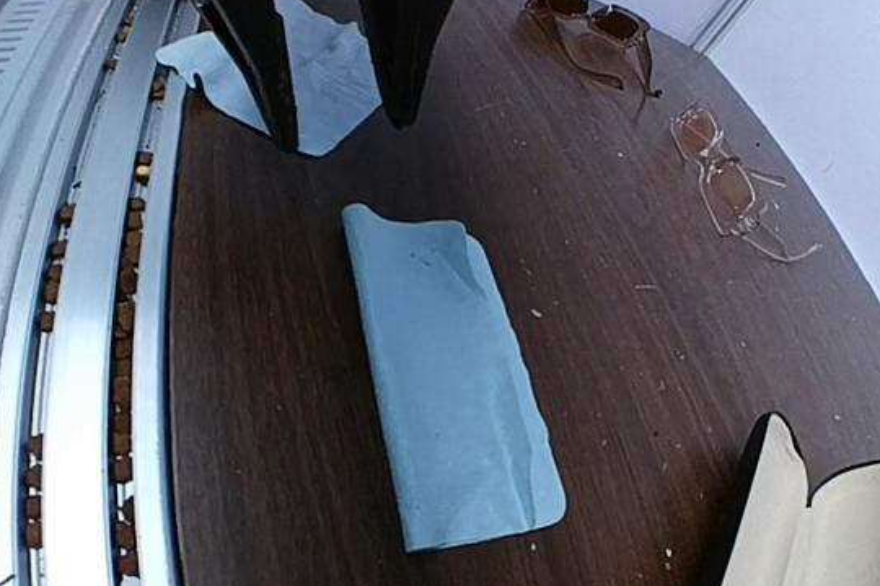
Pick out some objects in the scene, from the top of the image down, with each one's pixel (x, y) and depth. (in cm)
1. brown sunglasses: [729, 194]; 37.4 cm
2. light blue cloth: [466, 438]; 19.5 cm

